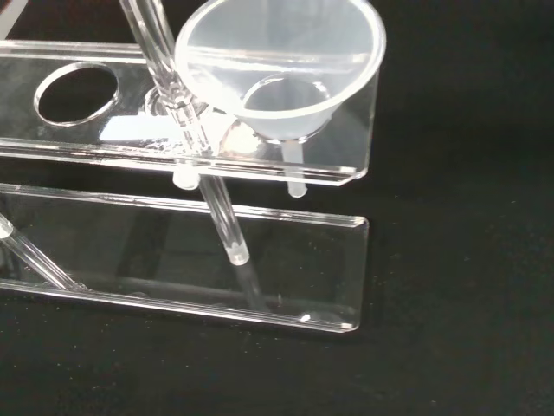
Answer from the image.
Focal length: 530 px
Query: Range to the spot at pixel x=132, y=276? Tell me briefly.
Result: Seen from the camera, the spot at pixel x=132, y=276 lies at a depth of 42.8 cm.
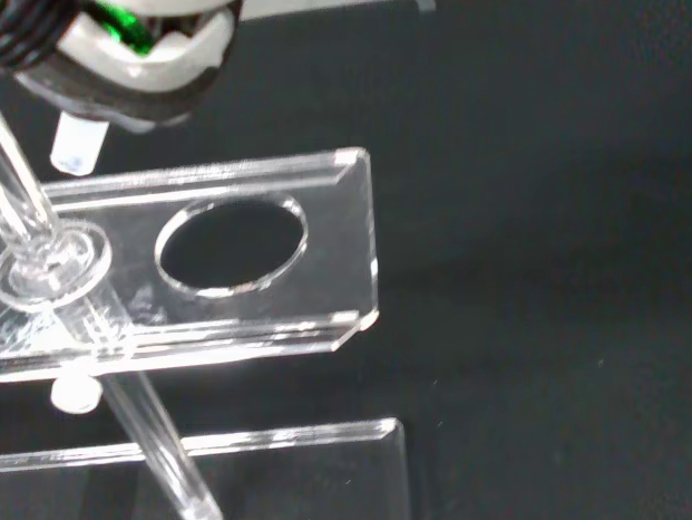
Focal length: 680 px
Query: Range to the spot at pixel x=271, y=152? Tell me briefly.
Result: Seen from the camera, the spot at pixel x=271, y=152 lies at a depth of 56.4 cm.
